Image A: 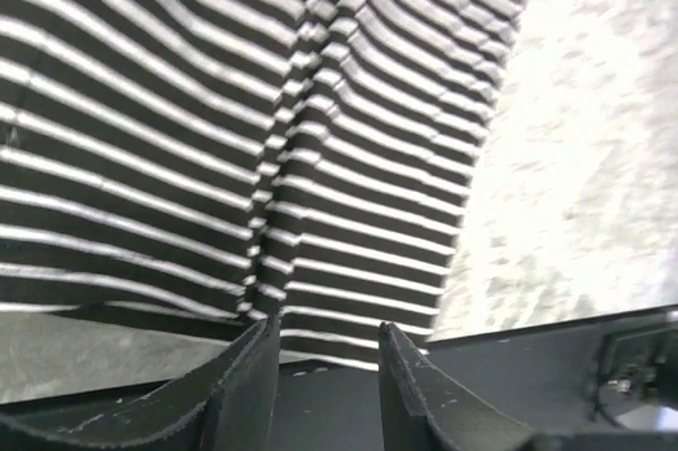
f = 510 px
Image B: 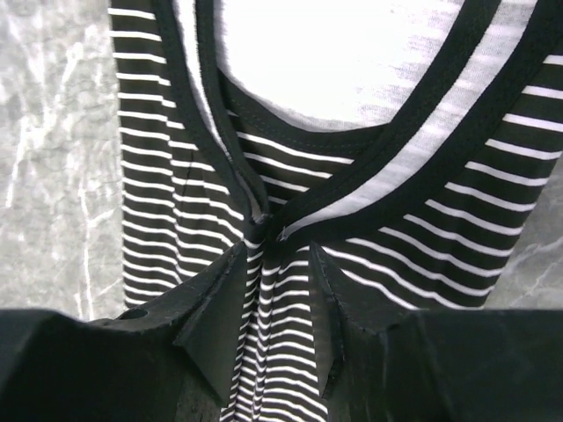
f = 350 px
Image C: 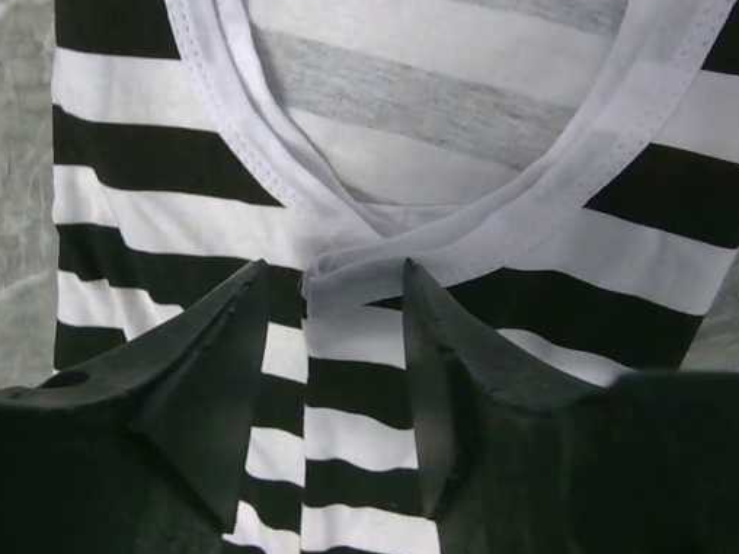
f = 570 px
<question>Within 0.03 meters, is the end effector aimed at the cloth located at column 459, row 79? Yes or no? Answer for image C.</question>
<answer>No.</answer>
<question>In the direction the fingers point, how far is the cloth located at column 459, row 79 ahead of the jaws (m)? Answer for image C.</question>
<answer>0.042</answer>
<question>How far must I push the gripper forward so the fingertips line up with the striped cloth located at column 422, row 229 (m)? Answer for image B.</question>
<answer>0.008</answer>
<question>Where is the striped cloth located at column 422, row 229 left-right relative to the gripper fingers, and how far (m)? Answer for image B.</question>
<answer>right: 0.064</answer>
